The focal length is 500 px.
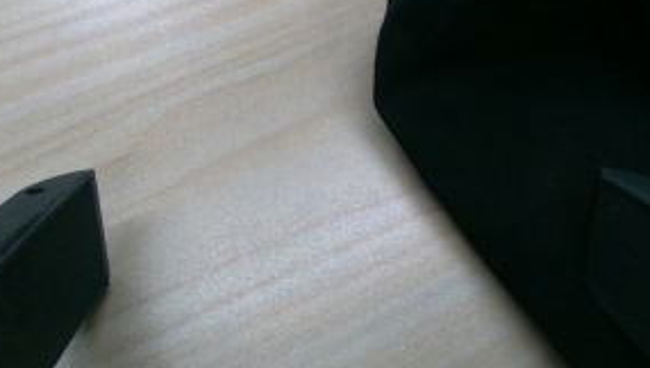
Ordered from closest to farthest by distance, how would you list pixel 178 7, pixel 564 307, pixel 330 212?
1. pixel 564 307
2. pixel 330 212
3. pixel 178 7

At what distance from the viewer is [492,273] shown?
0.317 feet

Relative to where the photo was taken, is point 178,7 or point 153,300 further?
point 178,7

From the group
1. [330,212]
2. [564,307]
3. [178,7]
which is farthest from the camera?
[178,7]

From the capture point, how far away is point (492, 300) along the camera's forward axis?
0.10 m

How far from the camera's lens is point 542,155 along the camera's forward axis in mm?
99

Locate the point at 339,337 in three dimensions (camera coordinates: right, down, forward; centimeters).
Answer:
(0.3, 3.0, 10.0)

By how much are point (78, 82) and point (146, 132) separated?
2.4 centimetres

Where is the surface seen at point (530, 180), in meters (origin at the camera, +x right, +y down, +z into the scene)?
(0.040, -0.001, 0.097)

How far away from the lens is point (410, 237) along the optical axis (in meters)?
0.11

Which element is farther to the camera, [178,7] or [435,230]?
[178,7]

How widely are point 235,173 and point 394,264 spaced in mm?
41

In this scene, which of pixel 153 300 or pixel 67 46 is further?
pixel 67 46

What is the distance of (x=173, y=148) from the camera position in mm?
114

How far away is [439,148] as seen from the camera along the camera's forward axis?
0.327 feet

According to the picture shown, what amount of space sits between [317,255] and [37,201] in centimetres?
5.5

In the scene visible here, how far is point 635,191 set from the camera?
0.08 meters

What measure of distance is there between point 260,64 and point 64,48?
2.03 inches

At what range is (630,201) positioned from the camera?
0.251 feet

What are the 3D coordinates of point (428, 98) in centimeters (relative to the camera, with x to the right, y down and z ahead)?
(2.2, -1.8, 10.4)

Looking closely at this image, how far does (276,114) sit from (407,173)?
0.116 ft

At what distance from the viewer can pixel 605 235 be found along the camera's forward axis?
8.2cm
